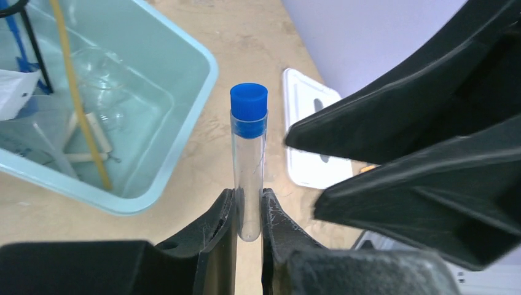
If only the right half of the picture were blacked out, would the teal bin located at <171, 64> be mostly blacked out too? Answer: no
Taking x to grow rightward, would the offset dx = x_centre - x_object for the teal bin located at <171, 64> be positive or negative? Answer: positive
